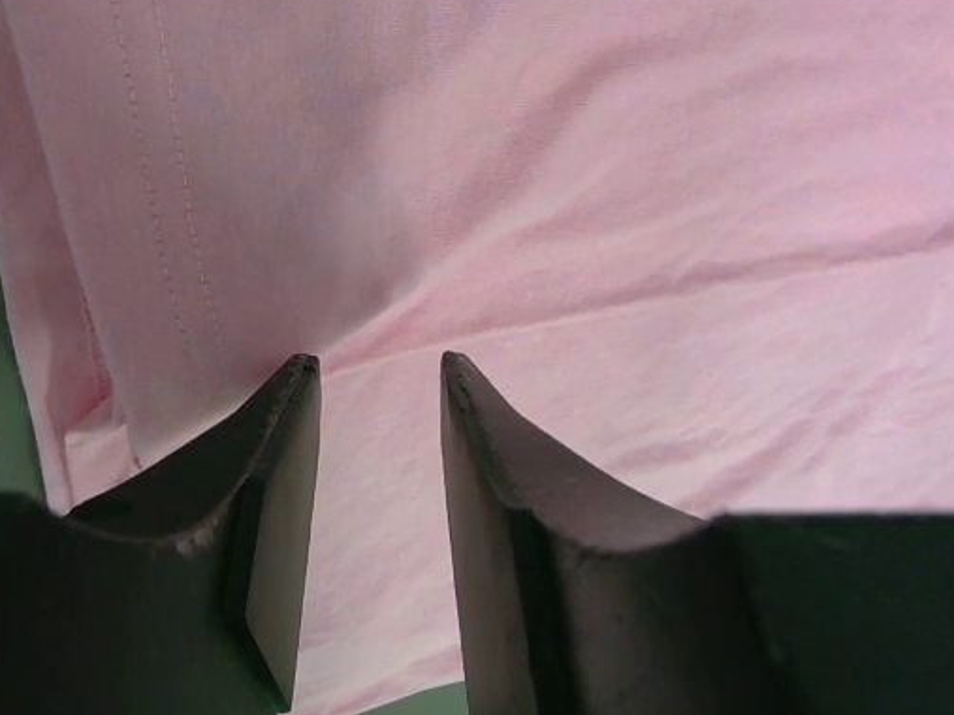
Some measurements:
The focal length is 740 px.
What lateral correction lines the TCP up with the cloth near [586, 106]? Reply in plain English. -> 4.6 centimetres to the right.
Teleop check — nudging the hand 9 centimetres forward, would it still be short of the cloth near [586, 106]? -> No.
